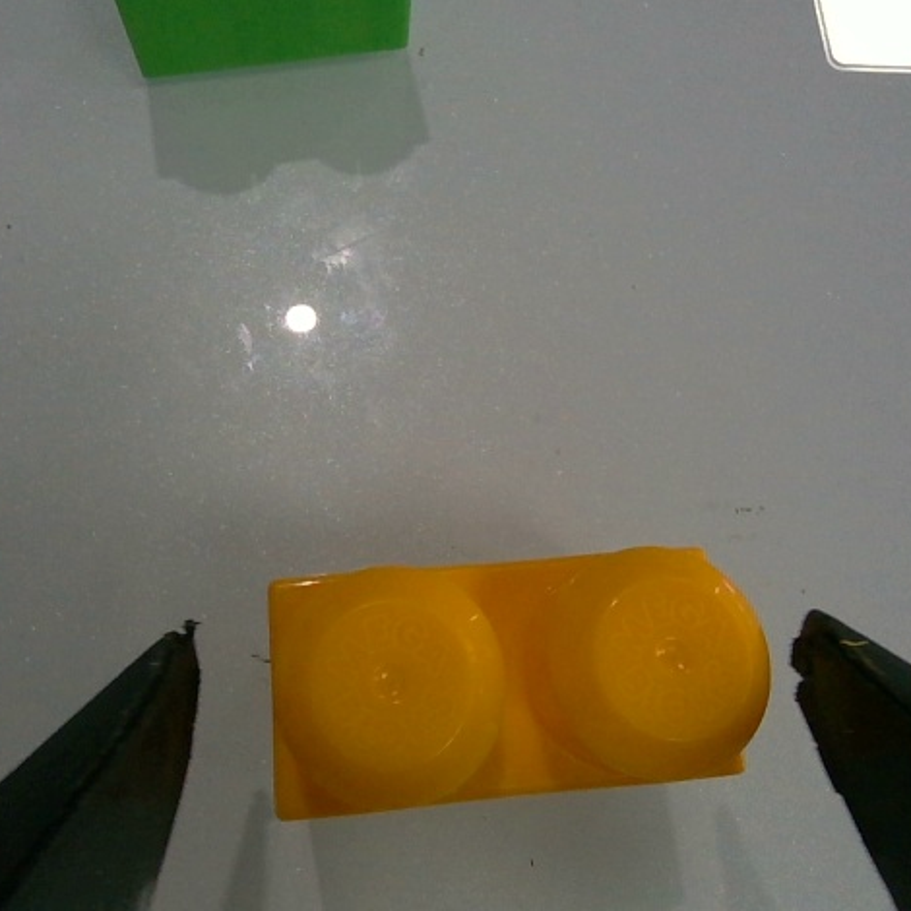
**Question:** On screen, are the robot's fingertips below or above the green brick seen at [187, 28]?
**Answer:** below

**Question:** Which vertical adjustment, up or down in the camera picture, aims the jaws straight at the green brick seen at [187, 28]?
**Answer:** up

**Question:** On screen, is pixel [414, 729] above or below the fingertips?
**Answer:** below

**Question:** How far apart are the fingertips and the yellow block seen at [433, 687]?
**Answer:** about 0.7in

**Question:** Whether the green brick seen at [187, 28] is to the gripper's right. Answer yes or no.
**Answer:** no

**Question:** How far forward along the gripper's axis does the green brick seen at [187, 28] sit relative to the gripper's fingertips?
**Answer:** about 4.5in

